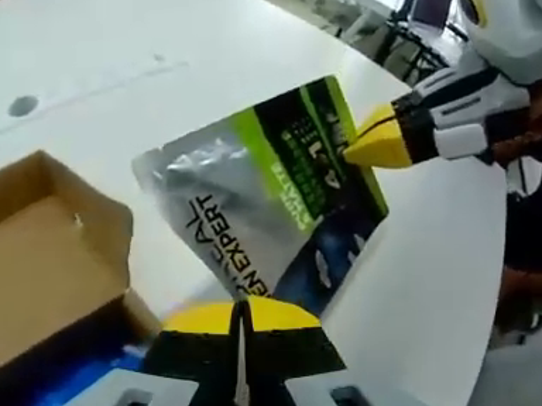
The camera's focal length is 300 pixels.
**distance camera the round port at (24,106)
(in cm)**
The round port at (24,106) is at a depth of 25.5 cm.

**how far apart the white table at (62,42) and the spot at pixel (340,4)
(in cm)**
The segment joining the white table at (62,42) and the spot at pixel (340,4) has a length of 233.9 cm.

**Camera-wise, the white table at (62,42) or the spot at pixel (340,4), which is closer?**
When the white table at (62,42) and the spot at pixel (340,4) are compared by distance to the camera, the closer is the white table at (62,42).

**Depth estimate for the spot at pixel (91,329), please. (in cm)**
The spot at pixel (91,329) appears at a camera distance of 11.6 cm.

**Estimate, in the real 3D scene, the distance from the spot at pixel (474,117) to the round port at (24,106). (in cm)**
Between the spot at pixel (474,117) and the round port at (24,106), the distance is 43.6 cm.

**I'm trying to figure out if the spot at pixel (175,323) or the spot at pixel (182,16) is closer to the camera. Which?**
Between the spot at pixel (175,323) and the spot at pixel (182,16), the one closer to the camera is the spot at pixel (175,323).

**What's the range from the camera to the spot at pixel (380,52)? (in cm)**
The spot at pixel (380,52) appears at a camera distance of 78.4 cm.

